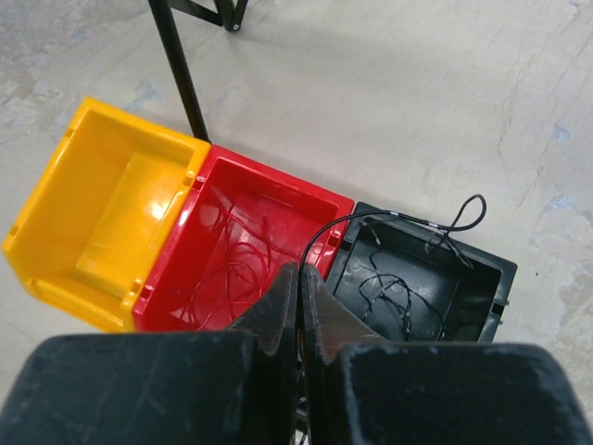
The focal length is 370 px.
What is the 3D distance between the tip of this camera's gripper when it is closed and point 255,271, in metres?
0.196

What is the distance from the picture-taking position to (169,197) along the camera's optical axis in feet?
1.177

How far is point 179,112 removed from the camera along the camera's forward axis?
37.8 centimetres

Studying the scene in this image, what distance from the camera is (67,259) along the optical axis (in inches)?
13.32

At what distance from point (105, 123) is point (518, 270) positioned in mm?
384

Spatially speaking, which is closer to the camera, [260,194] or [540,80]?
[260,194]

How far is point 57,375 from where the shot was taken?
0.031 meters

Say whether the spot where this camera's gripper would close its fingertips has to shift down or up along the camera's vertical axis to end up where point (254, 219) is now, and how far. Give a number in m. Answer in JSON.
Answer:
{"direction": "up", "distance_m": 0.026}

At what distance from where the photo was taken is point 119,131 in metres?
0.314

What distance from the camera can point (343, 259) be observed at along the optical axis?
0.259 m

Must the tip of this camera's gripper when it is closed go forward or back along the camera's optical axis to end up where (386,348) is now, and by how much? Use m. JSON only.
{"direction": "back", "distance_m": 0.116}

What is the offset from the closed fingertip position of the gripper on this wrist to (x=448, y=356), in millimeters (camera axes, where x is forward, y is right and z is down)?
(-117, 14, -6)

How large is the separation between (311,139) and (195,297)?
18.8 cm

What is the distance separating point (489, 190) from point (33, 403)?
36.9 centimetres

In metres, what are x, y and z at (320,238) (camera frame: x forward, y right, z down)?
(0.277, 0.012, 0.008)

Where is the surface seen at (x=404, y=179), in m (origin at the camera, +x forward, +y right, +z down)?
(0.347, 0.096, -0.046)

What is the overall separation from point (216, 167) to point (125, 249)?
0.473 ft

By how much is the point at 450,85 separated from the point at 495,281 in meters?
0.209

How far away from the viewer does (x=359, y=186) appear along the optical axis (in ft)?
1.144

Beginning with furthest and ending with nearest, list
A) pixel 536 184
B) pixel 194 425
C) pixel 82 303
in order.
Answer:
pixel 536 184
pixel 82 303
pixel 194 425

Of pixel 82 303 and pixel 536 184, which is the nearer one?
pixel 82 303

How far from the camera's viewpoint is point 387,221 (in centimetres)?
26.1

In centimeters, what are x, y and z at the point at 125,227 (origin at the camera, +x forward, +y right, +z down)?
(35.7, -17.6, -0.1)

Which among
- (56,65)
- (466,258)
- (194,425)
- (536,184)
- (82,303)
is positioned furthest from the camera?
(56,65)

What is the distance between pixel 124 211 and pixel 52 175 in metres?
0.079

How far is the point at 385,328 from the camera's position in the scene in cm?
32.0

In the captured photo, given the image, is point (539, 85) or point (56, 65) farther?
point (56, 65)
